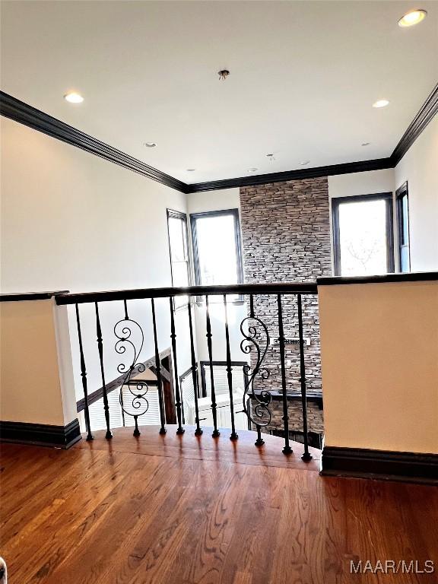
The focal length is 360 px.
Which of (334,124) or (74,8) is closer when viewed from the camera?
(74,8)

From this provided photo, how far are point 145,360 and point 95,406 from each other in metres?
1.02

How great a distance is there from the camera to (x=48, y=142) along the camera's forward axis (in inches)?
137

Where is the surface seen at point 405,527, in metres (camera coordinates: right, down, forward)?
(0.68, 0.85, 1.31)

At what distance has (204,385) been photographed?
7387mm

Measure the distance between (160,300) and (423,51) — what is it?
4.35 metres

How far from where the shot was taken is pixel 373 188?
595 cm

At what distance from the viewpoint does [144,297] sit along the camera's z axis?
81.6 inches

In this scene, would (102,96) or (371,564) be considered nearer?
(371,564)

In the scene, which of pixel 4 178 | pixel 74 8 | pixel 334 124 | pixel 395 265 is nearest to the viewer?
pixel 74 8

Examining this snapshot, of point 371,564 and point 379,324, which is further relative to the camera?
point 379,324

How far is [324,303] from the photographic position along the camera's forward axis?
1625mm

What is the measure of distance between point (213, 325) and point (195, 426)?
184 inches

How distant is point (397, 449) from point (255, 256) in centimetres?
521

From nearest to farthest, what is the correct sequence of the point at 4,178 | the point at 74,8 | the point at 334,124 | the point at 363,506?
1. the point at 363,506
2. the point at 74,8
3. the point at 4,178
4. the point at 334,124

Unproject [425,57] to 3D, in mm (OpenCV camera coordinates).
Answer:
(1580, -1795, 2781)

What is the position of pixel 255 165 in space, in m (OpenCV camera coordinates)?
(0.56, -1.96, 5.63)

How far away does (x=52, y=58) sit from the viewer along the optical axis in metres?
2.49

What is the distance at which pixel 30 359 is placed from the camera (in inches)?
85.3

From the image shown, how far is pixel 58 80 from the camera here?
9.05 ft

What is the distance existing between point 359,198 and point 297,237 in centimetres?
119

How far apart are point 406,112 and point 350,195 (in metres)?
2.24

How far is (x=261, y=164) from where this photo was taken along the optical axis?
5.61 metres
